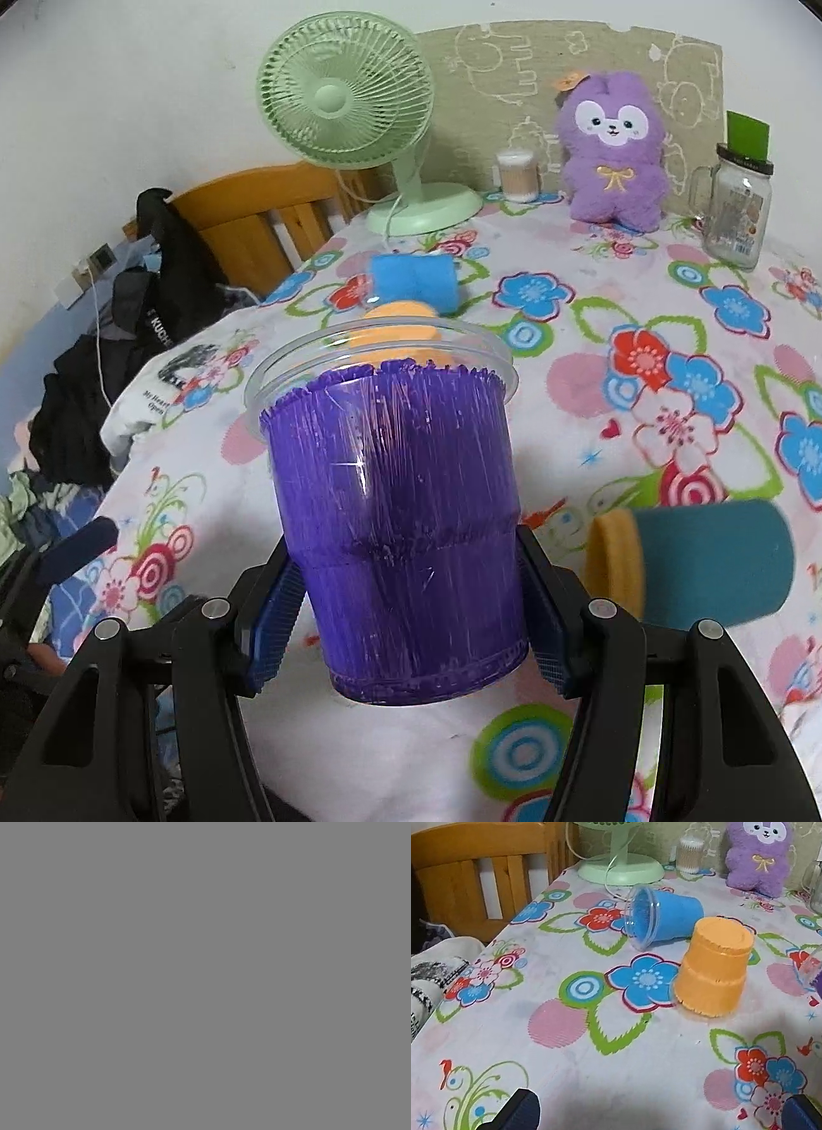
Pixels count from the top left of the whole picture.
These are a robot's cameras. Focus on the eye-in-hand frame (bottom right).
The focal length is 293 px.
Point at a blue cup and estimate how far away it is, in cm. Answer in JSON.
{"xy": [661, 917], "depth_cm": 31.1}
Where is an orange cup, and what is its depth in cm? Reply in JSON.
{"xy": [713, 966], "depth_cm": 23.6}
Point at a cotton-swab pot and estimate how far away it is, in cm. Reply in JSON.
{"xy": [692, 855], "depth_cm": 55.6}
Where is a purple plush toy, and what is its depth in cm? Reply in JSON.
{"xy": [758, 843], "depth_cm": 47.6}
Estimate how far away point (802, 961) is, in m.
0.37
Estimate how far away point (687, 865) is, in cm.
57.7
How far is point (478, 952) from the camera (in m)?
0.54
